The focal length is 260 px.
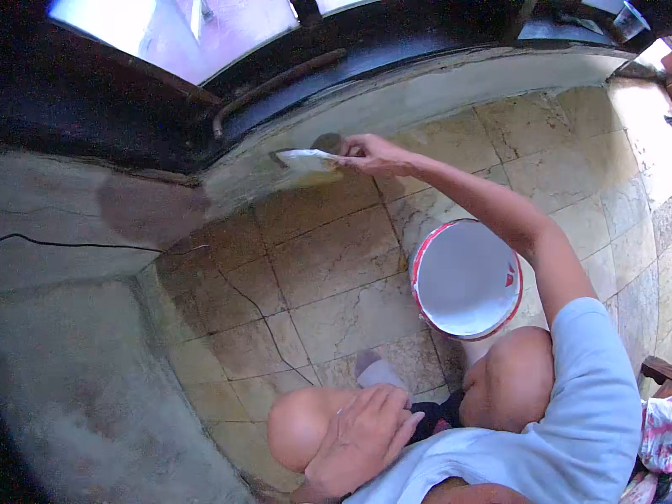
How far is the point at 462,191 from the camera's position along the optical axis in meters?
0.302

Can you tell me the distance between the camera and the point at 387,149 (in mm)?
346

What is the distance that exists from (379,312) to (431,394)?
0.253 metres

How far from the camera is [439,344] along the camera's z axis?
1.738 feet

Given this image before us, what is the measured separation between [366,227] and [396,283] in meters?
0.137

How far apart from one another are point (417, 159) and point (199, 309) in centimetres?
65.9

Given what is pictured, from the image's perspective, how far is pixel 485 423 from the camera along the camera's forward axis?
182mm

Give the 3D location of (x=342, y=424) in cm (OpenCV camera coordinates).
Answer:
(0.2, 16.9, 21.3)

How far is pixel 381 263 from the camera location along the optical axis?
555 mm

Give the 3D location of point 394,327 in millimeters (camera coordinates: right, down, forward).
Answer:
(128, 171, 553)

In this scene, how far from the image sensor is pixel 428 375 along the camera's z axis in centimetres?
53.0

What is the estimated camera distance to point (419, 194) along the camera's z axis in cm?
52.9

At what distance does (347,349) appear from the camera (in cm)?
57.6

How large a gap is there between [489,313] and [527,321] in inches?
2.96

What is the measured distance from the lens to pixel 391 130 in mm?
484

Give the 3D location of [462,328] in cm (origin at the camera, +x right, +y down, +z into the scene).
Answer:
(19.7, 12.1, 36.0)

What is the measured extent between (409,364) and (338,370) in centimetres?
17.0
